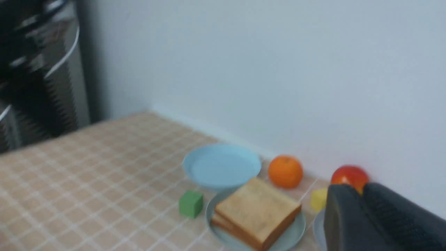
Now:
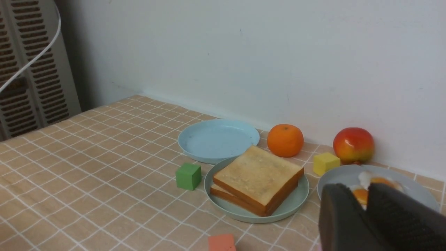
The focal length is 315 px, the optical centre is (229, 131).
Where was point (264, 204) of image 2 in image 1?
[262, 240]
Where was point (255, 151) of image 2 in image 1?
[256, 183]
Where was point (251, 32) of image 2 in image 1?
[259, 65]
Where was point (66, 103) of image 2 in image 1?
[76, 113]
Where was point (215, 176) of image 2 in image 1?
[216, 207]
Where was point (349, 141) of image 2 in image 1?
[347, 178]
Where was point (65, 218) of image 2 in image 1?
[71, 239]
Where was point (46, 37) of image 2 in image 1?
[64, 51]
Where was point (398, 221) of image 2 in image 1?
on the gripper
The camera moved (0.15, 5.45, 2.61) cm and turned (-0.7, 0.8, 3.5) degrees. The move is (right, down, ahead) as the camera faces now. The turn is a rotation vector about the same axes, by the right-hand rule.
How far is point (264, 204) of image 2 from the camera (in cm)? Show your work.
Match in image 1: (262, 240)
Lens distortion: small
Without the rotation = (262, 240) rotated by (0.7, -0.8, -3.5) degrees = (264, 233)
Disparity in y = 233 - 204 = 29 px
Pixels from centre = 233 - 131 = 102 px
Depth = (focal length · move down - pixels from centre · move ahead) / disparity = (315 · 5.45 - 102 · 2.61) / 29 = (1716.75 - 266.22) / 29 = 1450.53 / 29 = 50.0 cm
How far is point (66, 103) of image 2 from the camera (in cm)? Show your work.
Match in image 1: (76, 113)
Lens distortion: small
Without the rotation = (76, 113) rotated by (0.7, -0.8, -3.5) degrees = (69, 119)
Disparity in y = 119 - 103 = 16 px
Pixels from centre = 119 - 131 = -12 px
Depth = (focal length · move down - pixels from centre · move ahead) / disparity = (315 · 5.45 - (-12) · 2.61) / 16 = (1716.75 - (-31.32)) / 16 = 1748.07 / 16 = 109.3 cm
